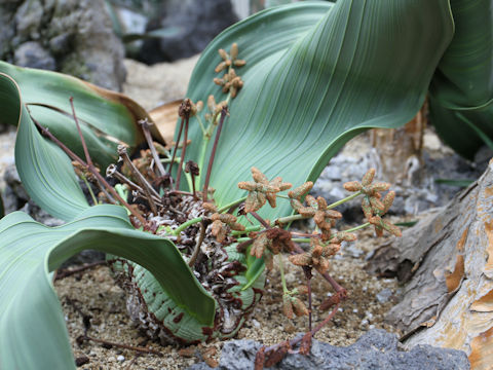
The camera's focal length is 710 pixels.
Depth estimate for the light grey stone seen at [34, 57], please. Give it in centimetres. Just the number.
185.7
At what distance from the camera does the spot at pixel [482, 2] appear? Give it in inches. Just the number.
42.2
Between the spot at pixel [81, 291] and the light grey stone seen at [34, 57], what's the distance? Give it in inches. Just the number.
32.7
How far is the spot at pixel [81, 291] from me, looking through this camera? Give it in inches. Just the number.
49.9
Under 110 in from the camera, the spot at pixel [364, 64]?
Yep
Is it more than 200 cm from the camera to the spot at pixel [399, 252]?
Nope
